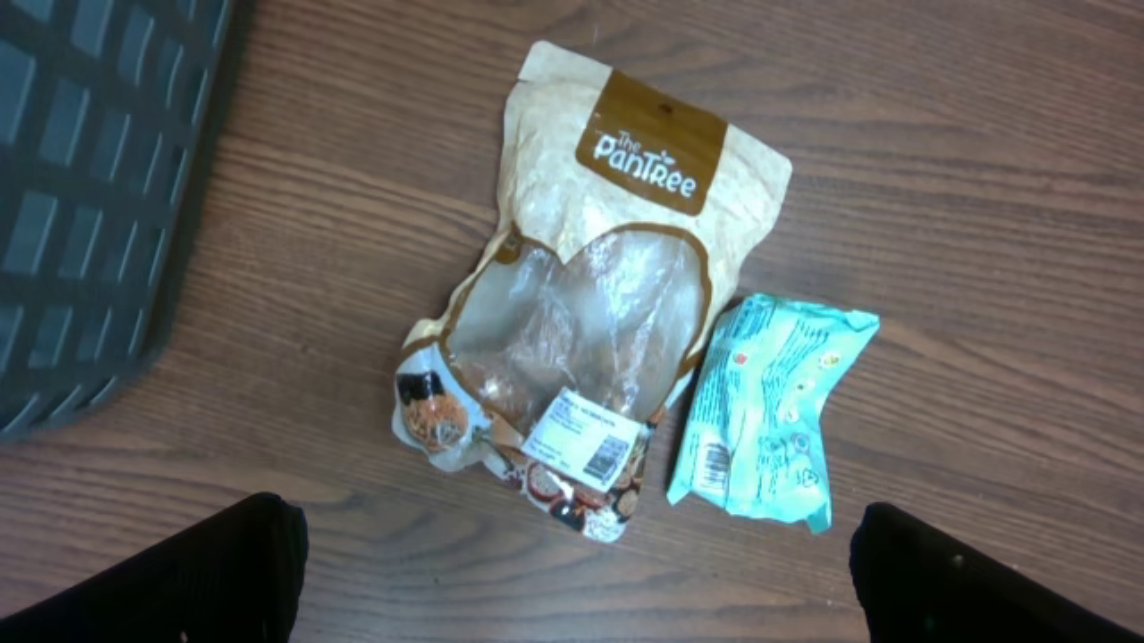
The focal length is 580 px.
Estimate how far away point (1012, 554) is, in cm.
33.0
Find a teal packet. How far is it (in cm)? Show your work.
Pixel: (789, 345)
Opposite edges: (747, 515), (799, 302)
Apparent size = sqrt((799 - 747)^2 + (515 - 302)^2) = 219 px
Actual size ≈ 11.0 cm
Depth = focal length * actual size / apparent size = 580 * 11.0 / 219 = 29.1 cm
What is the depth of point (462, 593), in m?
0.305
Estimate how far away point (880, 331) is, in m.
0.325
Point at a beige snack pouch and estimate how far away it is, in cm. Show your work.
Pixel: (546, 372)
Opposite edges: (495, 473), (670, 97)
Apparent size = sqrt((670 - 495)^2 + (473 - 97)^2) = 415 px
Actual size ≈ 21.1 cm
Depth = focal length * actual size / apparent size = 580 * 21.1 / 415 = 29.5 cm
